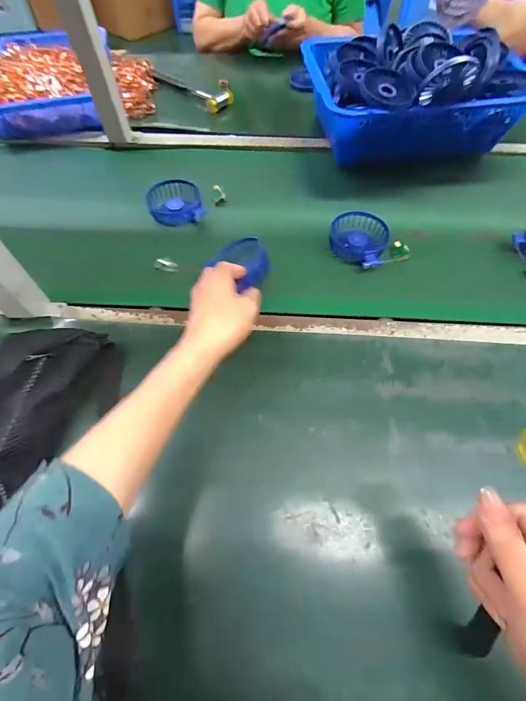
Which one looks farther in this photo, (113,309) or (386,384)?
(113,309)

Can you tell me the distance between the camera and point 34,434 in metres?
0.367

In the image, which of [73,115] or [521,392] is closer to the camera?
[521,392]

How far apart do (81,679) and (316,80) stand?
30.46 inches

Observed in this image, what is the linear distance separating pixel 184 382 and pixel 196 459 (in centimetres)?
14.4

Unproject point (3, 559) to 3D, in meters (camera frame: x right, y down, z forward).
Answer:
(-0.143, 0.116, 0.193)

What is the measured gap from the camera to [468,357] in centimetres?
42.8

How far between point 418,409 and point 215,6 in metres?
1.113

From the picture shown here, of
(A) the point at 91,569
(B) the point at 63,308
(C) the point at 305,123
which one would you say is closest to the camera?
(A) the point at 91,569

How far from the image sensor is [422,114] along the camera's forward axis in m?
0.565

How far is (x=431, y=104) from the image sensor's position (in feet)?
1.811

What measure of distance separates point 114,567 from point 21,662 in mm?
68

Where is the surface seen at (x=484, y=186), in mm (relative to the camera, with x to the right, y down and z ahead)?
(438, -325, 693)

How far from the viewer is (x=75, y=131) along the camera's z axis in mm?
704

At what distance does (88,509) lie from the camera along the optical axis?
22.8 centimetres

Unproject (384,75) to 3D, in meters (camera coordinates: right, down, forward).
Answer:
(0.187, -0.424, 0.539)

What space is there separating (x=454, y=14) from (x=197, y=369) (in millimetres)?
1118

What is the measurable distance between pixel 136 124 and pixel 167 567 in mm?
803

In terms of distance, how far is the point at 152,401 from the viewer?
0.277 m

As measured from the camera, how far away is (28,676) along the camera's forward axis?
17.0 cm

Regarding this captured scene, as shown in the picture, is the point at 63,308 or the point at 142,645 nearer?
the point at 142,645

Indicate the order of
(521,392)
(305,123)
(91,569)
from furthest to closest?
(305,123) > (521,392) > (91,569)

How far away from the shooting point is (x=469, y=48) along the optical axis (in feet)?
1.779
